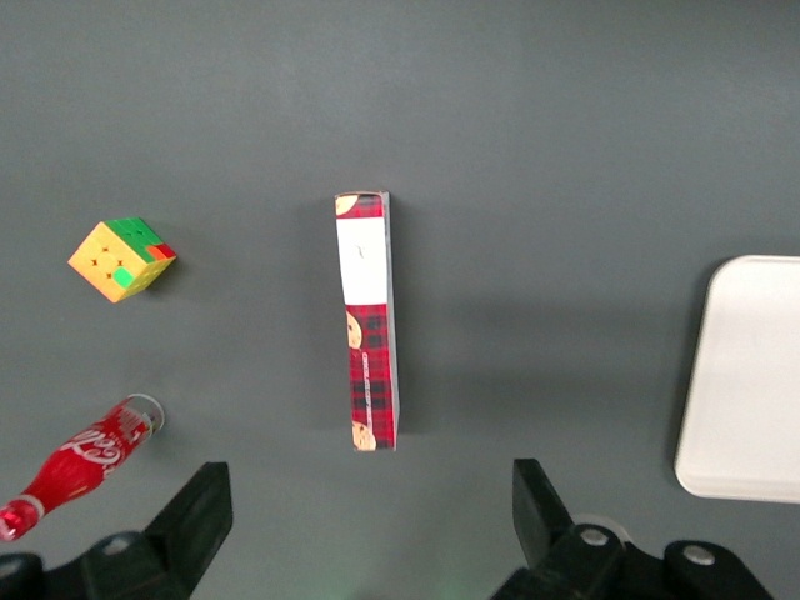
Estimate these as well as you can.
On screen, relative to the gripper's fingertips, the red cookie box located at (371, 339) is higher.
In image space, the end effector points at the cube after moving up.
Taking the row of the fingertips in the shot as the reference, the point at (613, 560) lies below it.
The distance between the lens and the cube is 45.8 cm.
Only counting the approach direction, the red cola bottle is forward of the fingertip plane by 26.8 cm.
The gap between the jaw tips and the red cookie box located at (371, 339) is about 26.5 cm.
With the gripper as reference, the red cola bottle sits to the left.
